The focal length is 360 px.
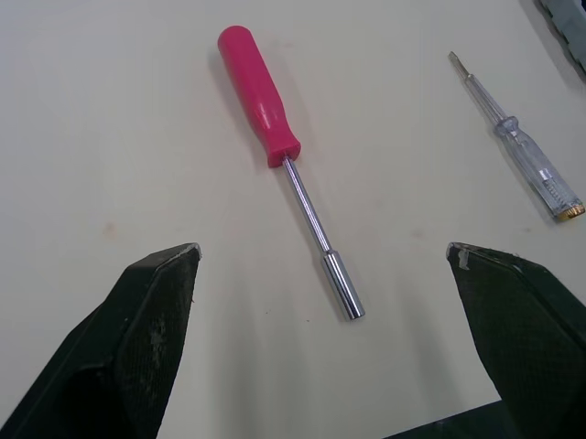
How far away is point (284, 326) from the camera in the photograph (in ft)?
0.550

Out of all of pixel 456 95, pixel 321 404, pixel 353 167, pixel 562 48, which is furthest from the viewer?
pixel 562 48

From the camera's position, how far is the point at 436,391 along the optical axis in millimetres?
164

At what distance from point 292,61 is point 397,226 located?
12.1 cm

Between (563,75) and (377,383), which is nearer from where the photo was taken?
(377,383)

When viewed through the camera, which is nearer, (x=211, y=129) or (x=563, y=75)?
(x=211, y=129)

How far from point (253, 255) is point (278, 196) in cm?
3.5

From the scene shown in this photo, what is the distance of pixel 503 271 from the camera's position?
0.252 ft

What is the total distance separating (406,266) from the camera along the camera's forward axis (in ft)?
0.601

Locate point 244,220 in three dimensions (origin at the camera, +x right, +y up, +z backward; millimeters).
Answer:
(-26, 0, -184)

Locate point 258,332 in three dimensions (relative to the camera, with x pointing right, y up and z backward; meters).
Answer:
(-0.017, -0.051, -0.166)

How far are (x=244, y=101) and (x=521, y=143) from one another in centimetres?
16.2

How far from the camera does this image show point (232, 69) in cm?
20.0

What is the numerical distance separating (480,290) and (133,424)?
0.078m

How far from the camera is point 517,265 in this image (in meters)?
0.075

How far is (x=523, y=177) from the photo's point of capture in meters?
0.210

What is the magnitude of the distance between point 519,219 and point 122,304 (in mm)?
208

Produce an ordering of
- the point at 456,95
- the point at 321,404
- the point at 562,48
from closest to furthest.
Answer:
the point at 321,404 → the point at 456,95 → the point at 562,48

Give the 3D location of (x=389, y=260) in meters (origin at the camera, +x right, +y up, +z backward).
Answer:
(0.048, -0.020, -0.184)

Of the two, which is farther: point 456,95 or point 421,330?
point 456,95

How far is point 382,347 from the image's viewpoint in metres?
0.169

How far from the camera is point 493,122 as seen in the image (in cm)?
22.1
